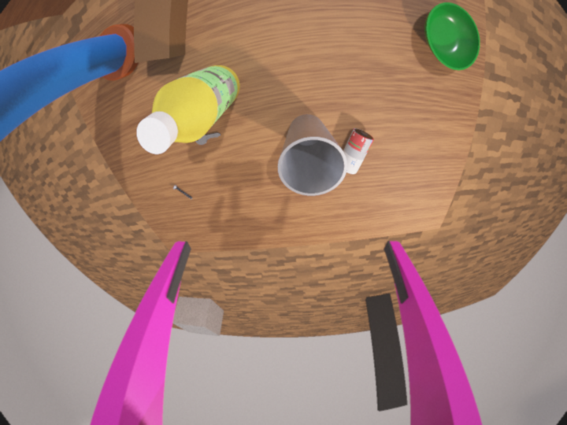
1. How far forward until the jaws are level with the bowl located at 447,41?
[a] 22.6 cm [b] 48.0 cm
[a]
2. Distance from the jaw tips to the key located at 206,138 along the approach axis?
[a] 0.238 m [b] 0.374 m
[a]
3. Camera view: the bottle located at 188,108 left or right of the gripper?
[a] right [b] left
[b]
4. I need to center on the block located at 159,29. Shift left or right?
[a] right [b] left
[b]
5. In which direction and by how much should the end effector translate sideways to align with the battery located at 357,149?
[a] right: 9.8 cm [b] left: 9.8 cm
[a]
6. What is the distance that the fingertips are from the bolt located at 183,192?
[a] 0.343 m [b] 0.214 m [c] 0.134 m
[a]
